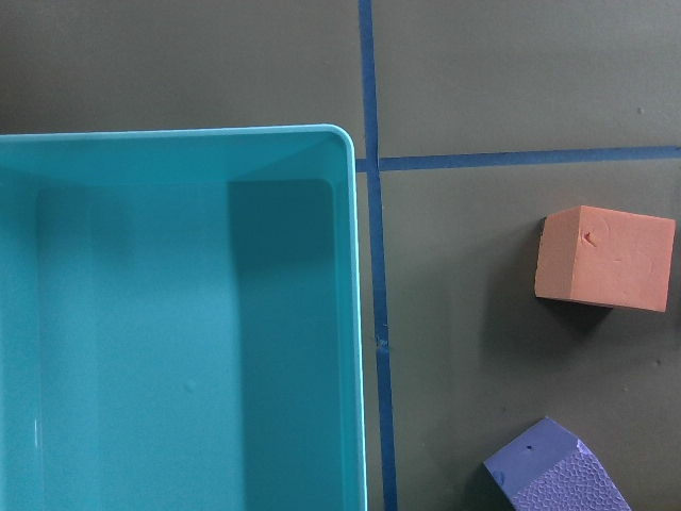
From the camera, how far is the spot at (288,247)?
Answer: 37.1 cm
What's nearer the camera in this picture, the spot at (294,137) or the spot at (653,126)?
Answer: the spot at (294,137)
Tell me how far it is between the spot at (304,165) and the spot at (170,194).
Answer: 10.8 cm
